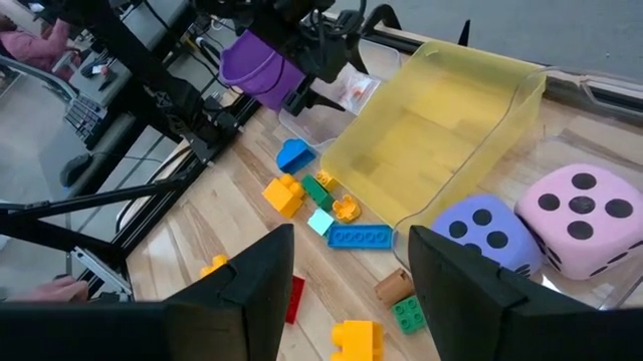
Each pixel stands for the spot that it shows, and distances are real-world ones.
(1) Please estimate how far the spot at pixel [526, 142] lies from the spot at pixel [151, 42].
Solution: 1.04 meters
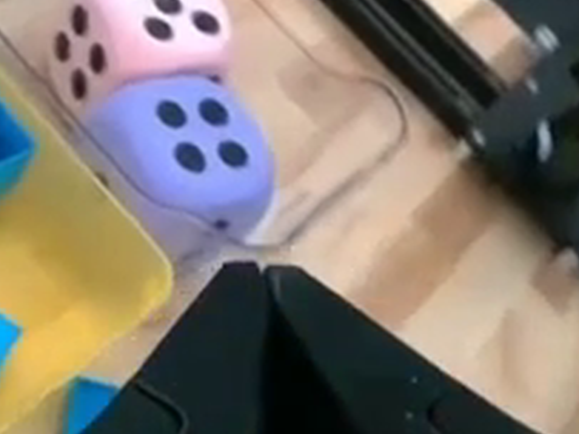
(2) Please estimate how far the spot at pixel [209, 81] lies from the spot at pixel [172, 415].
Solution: 0.44 meters
